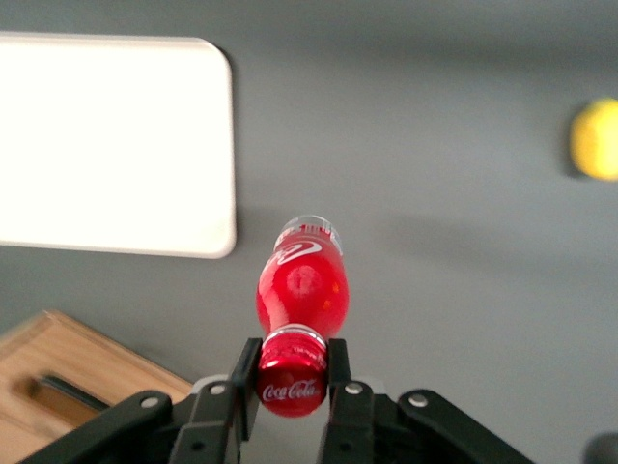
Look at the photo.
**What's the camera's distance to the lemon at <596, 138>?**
roughly 0.403 metres

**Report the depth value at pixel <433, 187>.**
roughly 0.466 metres

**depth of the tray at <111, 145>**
roughly 0.472 metres

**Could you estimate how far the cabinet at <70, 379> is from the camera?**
roughly 0.488 metres

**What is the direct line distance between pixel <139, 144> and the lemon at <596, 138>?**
roughly 0.535 metres

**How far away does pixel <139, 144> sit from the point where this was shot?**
roughly 0.470 metres

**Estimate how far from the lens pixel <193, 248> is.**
roughly 0.508 metres

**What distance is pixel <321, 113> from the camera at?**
roughly 0.447 metres

